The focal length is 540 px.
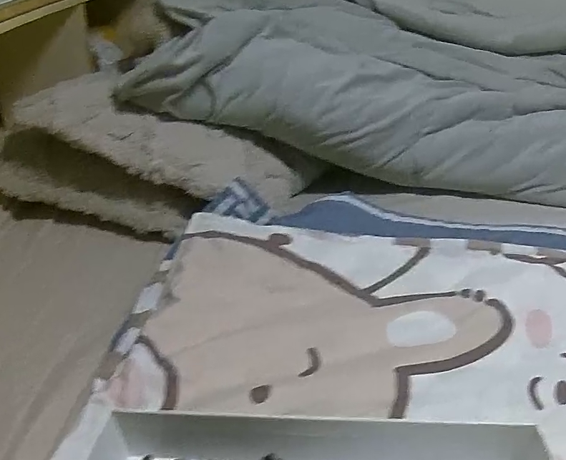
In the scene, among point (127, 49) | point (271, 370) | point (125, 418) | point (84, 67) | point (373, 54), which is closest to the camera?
point (125, 418)

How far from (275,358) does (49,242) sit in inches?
15.66

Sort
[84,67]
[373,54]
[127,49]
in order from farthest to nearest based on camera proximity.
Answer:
[127,49] > [84,67] > [373,54]

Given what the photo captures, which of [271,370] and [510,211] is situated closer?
[271,370]

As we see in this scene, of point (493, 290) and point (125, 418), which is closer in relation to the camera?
point (125, 418)

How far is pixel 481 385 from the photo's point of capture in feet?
1.36

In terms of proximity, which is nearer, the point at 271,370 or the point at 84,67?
the point at 271,370

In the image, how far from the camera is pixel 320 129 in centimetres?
69.9

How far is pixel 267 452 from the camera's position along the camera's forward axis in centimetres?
36.0

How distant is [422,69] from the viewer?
0.81m

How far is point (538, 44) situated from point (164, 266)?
80.7 centimetres

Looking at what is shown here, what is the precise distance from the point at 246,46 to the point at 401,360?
462 mm

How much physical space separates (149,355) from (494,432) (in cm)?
29.3

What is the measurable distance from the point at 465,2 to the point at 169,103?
742 mm

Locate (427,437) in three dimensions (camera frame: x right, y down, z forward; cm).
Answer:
(9.8, 14.1, 33.7)

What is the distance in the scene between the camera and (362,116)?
69.6 cm

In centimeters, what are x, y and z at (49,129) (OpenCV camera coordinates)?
(-31.5, -14.8, 66.7)

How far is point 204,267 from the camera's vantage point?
0.55 m

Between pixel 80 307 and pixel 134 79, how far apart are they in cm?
28.5

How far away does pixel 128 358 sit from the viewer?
443mm

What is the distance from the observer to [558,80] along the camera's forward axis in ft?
2.82

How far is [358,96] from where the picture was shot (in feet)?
2.30

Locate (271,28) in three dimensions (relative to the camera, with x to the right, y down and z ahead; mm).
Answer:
(-27, -288, 726)
